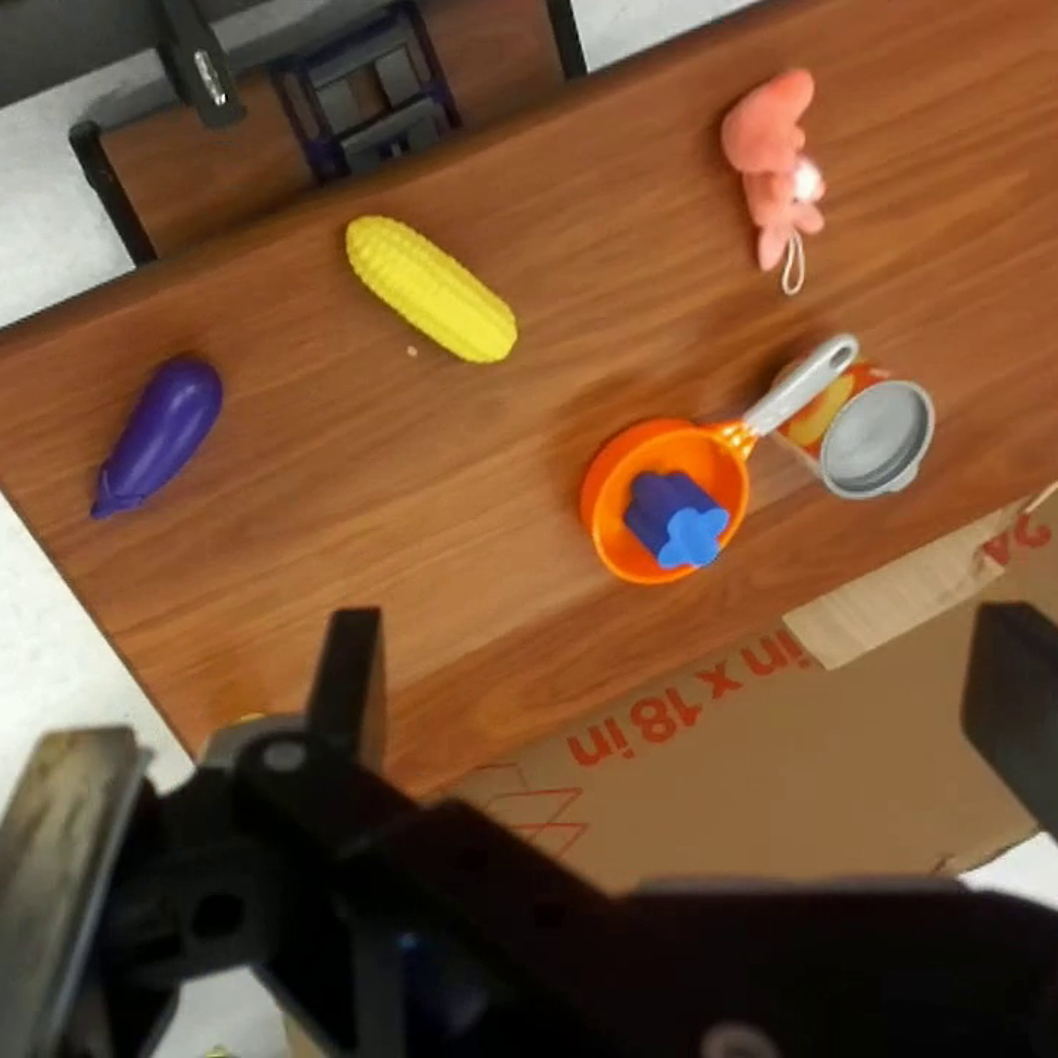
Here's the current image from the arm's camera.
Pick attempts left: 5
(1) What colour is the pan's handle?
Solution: The pan's handle is grey.
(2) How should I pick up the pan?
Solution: Grip it by the handle and keep it level so the object inside doesn't fall out.
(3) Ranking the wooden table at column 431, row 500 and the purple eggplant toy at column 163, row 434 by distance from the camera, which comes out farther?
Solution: wooden table
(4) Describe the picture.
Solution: A gripper is above a wooden table holding several toys, a small pan with a blue object in it, and an open can, with cardboard alongside.
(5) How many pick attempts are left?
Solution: There are 5 pick attempts left.
